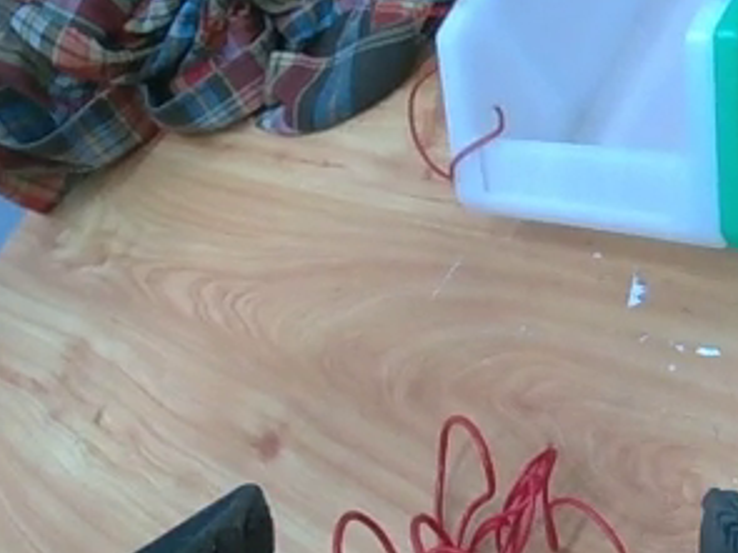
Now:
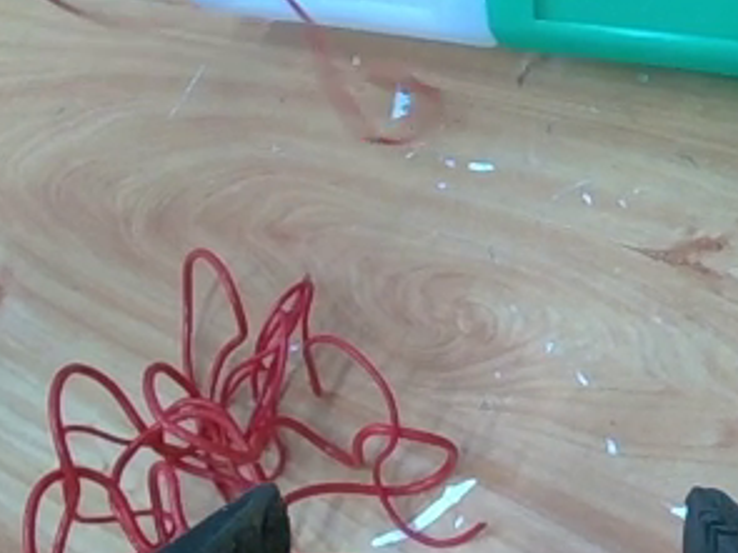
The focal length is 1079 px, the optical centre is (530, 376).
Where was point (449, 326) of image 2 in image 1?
[674, 494]
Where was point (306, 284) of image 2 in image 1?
[551, 450]
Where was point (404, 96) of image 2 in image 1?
[639, 287]
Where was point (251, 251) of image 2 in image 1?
[498, 419]
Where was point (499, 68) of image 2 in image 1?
[726, 266]
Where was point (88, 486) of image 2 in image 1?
out of view
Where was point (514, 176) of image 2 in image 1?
[737, 361]
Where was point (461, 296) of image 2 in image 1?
[687, 467]
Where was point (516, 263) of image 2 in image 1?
out of view
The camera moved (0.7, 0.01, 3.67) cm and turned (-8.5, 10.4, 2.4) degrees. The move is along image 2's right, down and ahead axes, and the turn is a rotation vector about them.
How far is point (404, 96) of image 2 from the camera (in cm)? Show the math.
Match in image 1: (639, 287)
Lens distortion: small
With the camera's turn undone = (639, 287) rotated by (8.5, -10.4, -2.4) degrees = (435, 122)
Parallax in x = 435 - 404 = 31 px
Pixels from centre = 435 - 530 = -95 px
Depth = (focal length * move right - pixels from centre * move ahead) / parallax = (1079 * 0.7 - (-95) * 3.67) / 31 = (755.3 - (-348.65)) / 31 = 1103.95 / 31 = 35.6 cm
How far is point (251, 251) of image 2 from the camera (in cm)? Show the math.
Match in image 1: (498, 419)
Lens distortion: small
With the camera's turn undone = (498, 419) rotated by (8.5, -10.4, -2.4) degrees = (296, 263)
Parallax in x = 296 - 251 = 45 px
Pixels from centre = 296 - 530 = -234 px
Depth = (focal length * move right - pixels from centre * move ahead) / parallax = (1079 * 0.7 - (-234) * 3.67) / 45 = (755.3 - (-858.78)) / 45 = 1614.08 / 45 = 35.9 cm
